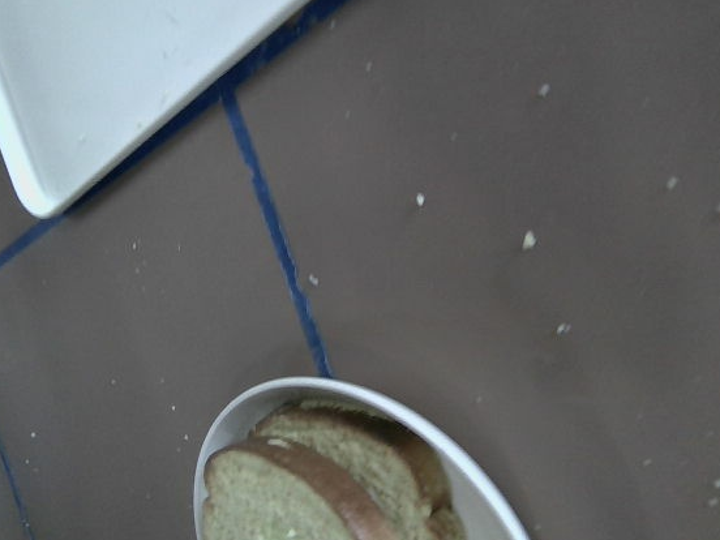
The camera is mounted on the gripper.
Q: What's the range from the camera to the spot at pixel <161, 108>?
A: 12.6 inches
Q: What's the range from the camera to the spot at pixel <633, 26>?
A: 7.6 inches
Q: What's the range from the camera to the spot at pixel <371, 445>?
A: 10.0 inches
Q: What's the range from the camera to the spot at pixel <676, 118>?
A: 7.6 inches
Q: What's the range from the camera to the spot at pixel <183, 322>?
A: 14.0 inches
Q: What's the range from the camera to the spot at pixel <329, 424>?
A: 10.5 inches
